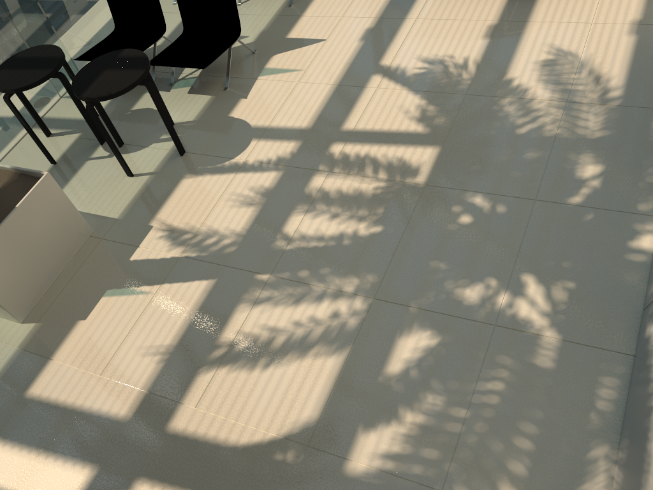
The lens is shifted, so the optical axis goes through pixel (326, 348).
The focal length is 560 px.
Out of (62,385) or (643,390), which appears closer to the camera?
(643,390)

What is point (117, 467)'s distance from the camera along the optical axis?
11.4 ft

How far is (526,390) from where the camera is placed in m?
3.24

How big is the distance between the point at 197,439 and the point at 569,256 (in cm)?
270

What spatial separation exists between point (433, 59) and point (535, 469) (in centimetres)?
397

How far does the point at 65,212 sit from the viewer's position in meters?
4.45

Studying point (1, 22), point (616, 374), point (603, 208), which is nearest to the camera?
point (616, 374)

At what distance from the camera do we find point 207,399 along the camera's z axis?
363cm

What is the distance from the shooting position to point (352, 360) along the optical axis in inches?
141

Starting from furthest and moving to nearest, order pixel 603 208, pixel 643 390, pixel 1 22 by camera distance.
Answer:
1. pixel 1 22
2. pixel 603 208
3. pixel 643 390

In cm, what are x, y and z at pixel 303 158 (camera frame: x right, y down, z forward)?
(-19, -162, 475)

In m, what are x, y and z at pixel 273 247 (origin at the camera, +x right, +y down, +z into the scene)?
(-0.41, -0.77, 4.25)

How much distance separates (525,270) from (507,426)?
45.1 inches

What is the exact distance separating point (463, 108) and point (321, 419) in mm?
3032

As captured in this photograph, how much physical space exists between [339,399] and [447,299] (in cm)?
100

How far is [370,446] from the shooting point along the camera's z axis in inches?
128

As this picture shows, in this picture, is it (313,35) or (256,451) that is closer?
(256,451)

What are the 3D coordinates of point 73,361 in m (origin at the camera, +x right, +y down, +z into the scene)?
(-1.83, 0.09, 4.03)

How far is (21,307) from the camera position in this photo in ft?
14.1

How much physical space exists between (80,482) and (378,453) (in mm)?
1878

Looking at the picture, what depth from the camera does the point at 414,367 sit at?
11.4ft

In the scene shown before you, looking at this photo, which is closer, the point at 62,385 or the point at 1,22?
the point at 62,385

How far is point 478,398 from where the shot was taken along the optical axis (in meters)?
3.27
